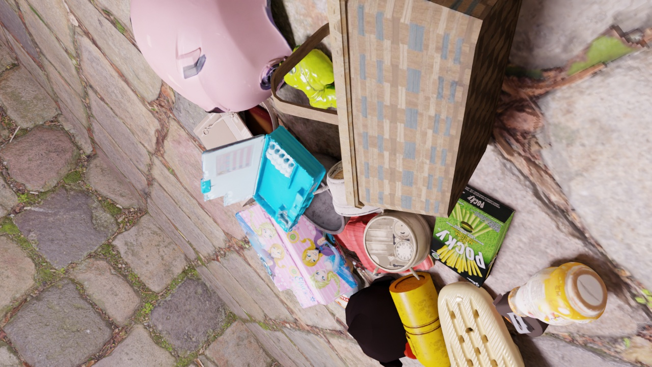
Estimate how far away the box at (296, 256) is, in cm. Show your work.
Edges: (255, 203), (315, 303)
Real span ≈ 21.7 cm
Apparent span = sqrt((315 - 255)^2 + (303 - 203)^2) = 117 px
Focal length ≈ 470 px
Distance from the camera = focal length * real span / apparent span = 470 * 21.7 / 117 = 87.2 cm
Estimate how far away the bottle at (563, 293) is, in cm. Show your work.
Edges: (508, 301), (607, 290)
Real span ≈ 11.0 cm
Apparent span = sqrt((607 - 508)^2 + (301 - 290)^2) = 100 px
Distance from the camera = focal length * real span / apparent span = 470 * 11.0 / 100 = 51.7 cm
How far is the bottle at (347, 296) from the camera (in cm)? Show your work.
Edges: (353, 263), (341, 307)
Real span ≈ 9.6 cm
Apparent span = sqrt((353 - 341)^2 + (307 - 263)^2) = 46 px
Distance from the camera = focal length * real span / apparent span = 470 * 9.6 / 46 = 98.1 cm
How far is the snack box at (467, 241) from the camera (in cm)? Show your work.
Edges: (490, 196), (452, 269)
Real span ≈ 10.5 cm
Apparent span = sqrt((490 - 452)^2 + (269 - 196)^2) = 82 px
Distance from the camera = focal length * real span / apparent span = 470 * 10.5 / 82 = 60.2 cm
